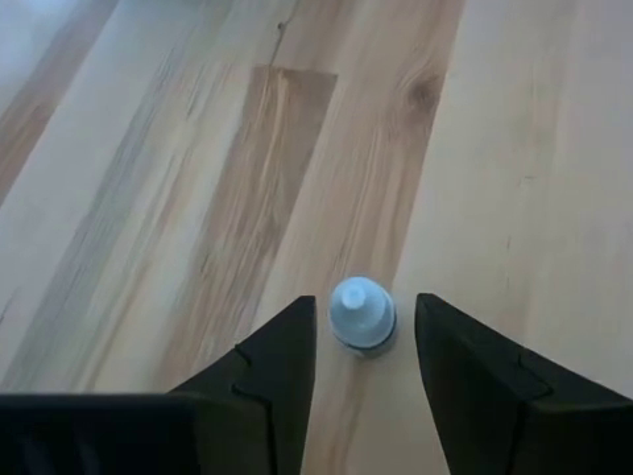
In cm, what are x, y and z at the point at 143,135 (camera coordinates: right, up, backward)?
(-7.7, 4.5, -19.2)

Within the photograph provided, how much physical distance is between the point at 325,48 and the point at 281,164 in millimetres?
59

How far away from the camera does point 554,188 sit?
148mm

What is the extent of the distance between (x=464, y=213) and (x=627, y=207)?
0.177 ft

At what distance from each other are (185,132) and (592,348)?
0.571ft

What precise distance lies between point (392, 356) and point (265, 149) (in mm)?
96

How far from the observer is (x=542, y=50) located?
0.168 meters

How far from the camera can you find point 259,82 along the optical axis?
189 mm

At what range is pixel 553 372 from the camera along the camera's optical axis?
2.54 inches

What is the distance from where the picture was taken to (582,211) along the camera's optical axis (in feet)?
0.472

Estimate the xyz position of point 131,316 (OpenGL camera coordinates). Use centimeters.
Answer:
(-7.0, -3.0, -16.2)

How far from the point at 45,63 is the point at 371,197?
0.183 m

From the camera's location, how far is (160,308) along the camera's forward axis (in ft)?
0.530

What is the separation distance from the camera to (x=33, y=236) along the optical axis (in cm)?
18.4

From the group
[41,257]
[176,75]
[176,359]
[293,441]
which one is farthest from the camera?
[176,75]

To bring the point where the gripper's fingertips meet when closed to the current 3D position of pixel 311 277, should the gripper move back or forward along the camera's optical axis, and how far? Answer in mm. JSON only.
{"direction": "forward", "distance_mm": 45}

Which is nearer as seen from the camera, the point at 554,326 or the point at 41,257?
the point at 554,326

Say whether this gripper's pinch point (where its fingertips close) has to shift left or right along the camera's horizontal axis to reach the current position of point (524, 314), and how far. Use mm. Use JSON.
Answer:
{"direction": "right", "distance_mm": 54}

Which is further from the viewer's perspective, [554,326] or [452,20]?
[452,20]

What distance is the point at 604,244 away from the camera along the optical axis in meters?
0.139

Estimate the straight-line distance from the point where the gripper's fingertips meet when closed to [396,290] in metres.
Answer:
0.040

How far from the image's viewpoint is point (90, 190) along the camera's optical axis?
0.612ft

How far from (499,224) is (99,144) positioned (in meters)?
0.172

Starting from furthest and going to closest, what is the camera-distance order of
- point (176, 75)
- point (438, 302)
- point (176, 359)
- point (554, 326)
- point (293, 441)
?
point (176, 75)
point (176, 359)
point (554, 326)
point (438, 302)
point (293, 441)

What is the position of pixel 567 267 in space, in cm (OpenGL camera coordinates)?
(8.4, -1.0, -13.9)

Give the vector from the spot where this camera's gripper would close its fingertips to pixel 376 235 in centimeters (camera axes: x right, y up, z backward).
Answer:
(0.8, 2.1, -4.6)

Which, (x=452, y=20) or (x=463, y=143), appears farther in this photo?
(x=452, y=20)
